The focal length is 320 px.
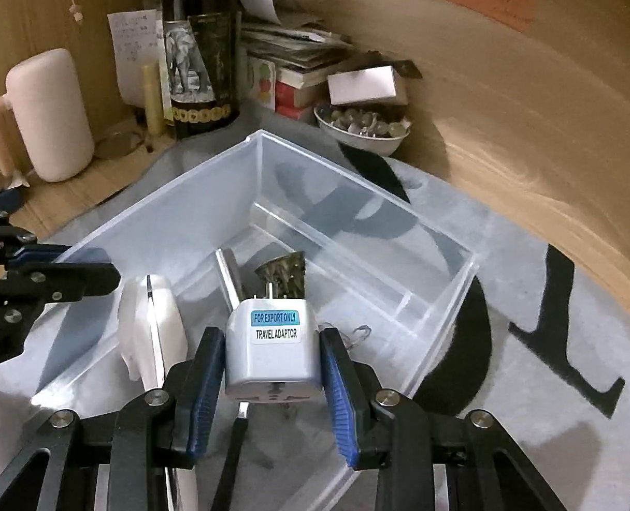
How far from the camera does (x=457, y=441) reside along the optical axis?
67 millimetres

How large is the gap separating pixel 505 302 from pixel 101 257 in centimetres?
29.5

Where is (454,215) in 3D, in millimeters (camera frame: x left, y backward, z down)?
(-141, -298, -40)

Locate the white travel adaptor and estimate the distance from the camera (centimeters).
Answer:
(275,349), 9.7 centimeters

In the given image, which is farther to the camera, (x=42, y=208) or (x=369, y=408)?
(x=42, y=208)

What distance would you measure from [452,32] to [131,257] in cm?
37.3

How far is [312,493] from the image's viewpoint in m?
0.13

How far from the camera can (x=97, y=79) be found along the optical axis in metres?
0.31

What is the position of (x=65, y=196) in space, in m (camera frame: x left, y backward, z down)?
(0.269, -0.268, -0.068)

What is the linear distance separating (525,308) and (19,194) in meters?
0.53

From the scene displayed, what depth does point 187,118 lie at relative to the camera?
0.28 meters

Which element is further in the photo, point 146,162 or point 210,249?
point 146,162

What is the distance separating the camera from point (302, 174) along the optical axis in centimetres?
20.3

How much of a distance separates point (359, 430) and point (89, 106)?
1.562ft

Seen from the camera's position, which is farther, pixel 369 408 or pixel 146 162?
pixel 146 162

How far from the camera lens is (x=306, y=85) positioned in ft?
0.98

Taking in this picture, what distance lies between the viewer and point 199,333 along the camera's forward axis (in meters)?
0.18

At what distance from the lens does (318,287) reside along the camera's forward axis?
0.22 meters
